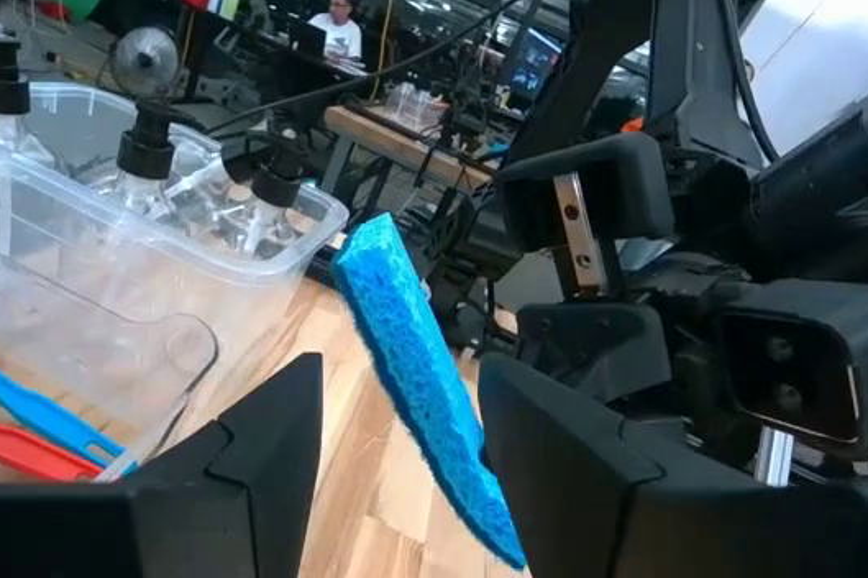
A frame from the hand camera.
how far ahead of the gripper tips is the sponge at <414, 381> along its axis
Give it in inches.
0.7

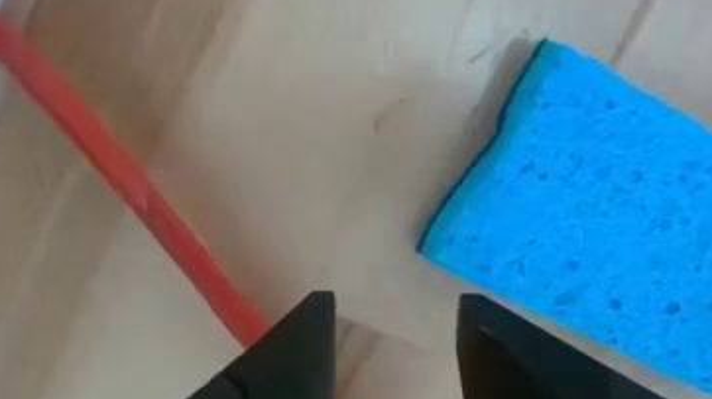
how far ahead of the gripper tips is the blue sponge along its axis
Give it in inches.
2.3

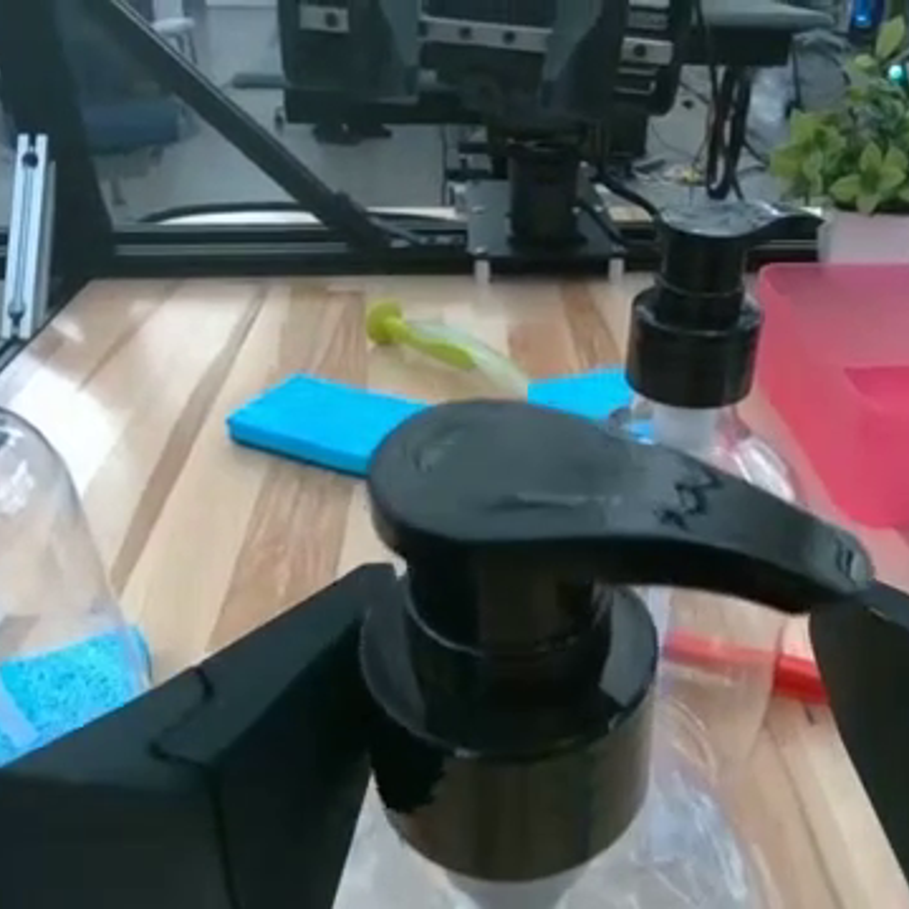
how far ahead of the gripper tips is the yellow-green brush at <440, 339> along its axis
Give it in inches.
16.5

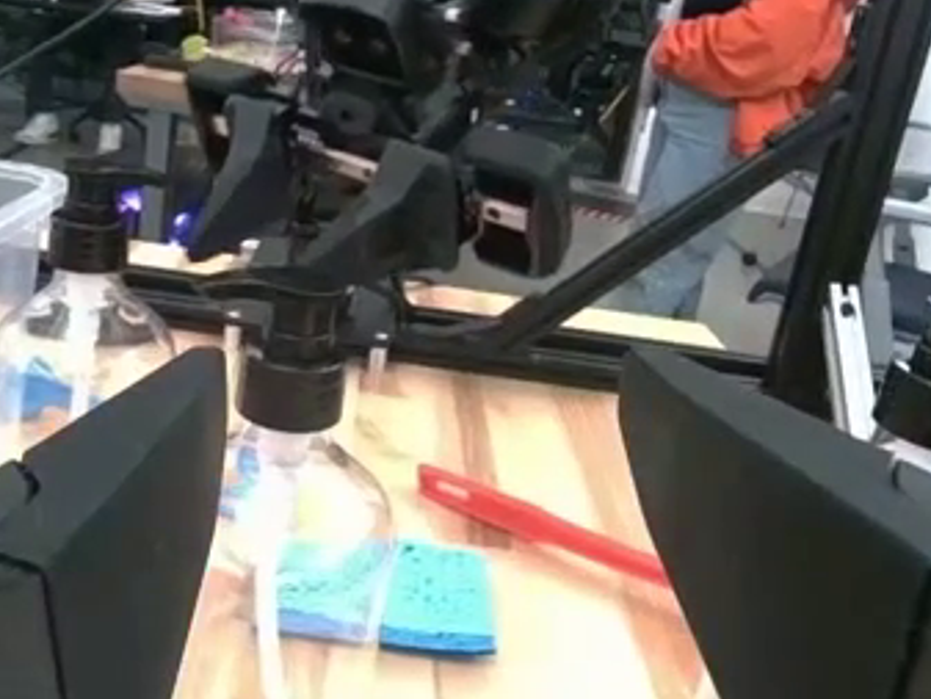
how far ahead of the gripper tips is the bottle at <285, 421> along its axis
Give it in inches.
4.3

